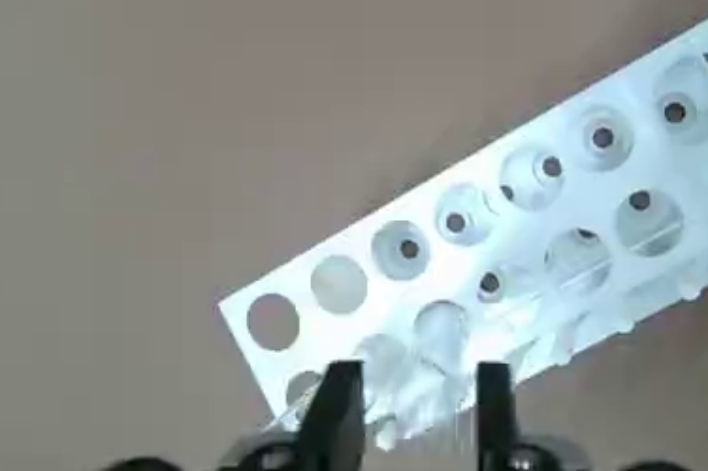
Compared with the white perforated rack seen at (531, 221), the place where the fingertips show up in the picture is lower.
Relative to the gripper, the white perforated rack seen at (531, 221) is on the right.
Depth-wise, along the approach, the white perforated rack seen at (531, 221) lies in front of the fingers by 10.7 centimetres.
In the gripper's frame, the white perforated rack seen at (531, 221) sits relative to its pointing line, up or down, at 1.7 centimetres up.
